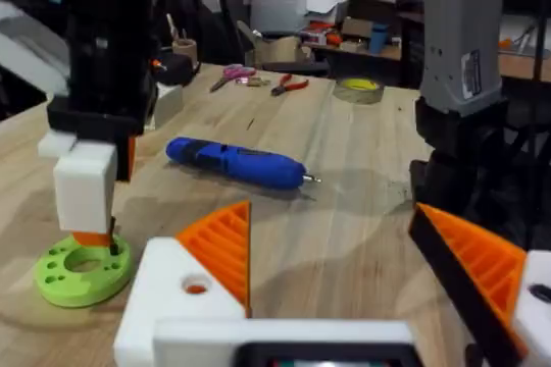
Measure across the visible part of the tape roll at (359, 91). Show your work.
Real size ≈ 10.3 cm
Edge pixels: (335, 88), (383, 93)
Size in pixels = √((383 - 335)² + (93 - 88)²) = 48 px
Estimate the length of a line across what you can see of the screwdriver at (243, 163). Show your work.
Real size ≈ 4.3 cm
Edge pixels: (240, 180), (247, 149)
Size in pixels = √((247 - 240)² + (180 - 149)²) = 32 px
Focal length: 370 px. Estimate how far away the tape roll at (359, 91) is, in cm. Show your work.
Distance from the camera = focal length · real size / size in pixels = 370 · 10.3 / 48 = 79.4 cm
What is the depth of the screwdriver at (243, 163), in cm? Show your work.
Distance from the camera = focal length · real size / size in pixels = 370 · 4.3 / 32 = 49.7 cm
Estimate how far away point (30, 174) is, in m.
0.520
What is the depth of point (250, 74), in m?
0.926
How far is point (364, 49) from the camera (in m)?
1.793
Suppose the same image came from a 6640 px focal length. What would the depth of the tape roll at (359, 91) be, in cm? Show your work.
Distance from the camera = focal length · real size / size in pixels = 6640 · 10.3 / 48 = 1424.8 cm
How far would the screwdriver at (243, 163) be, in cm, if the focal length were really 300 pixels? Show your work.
Distance from the camera = focal length · real size / size in pixels = 300 · 4.3 / 32 = 40.3 cm
